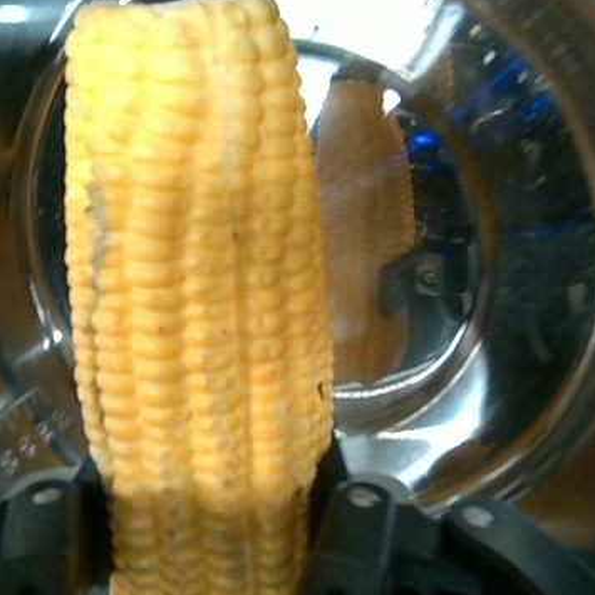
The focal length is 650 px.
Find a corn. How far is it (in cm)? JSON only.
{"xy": [205, 352], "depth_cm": 11.3}
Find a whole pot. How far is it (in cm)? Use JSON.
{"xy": [558, 5], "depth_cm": 14.7}
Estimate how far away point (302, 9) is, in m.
0.19
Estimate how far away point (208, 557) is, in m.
0.12
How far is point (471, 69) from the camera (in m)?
0.18
